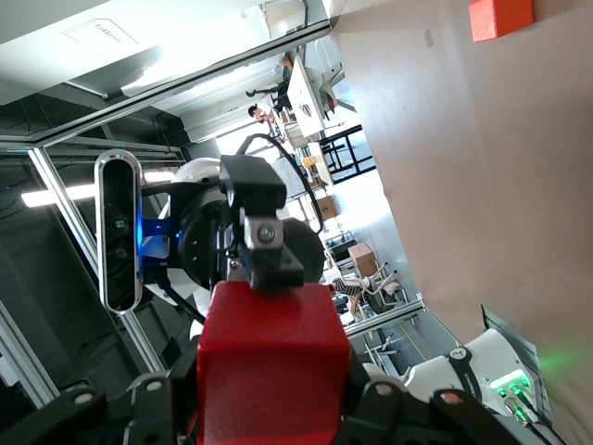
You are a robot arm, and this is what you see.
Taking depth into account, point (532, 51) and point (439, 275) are 807 millimetres apart.
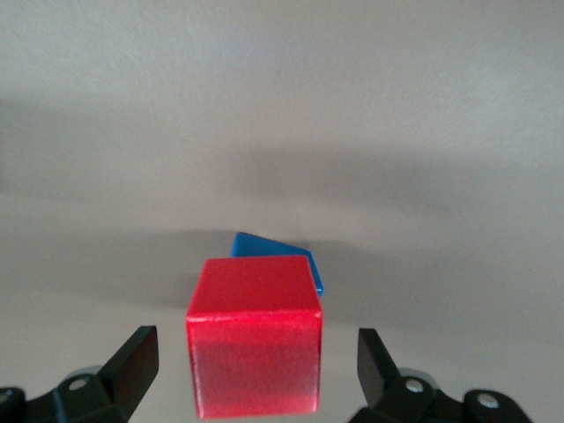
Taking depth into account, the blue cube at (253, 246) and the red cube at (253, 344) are 86 millimetres apart.
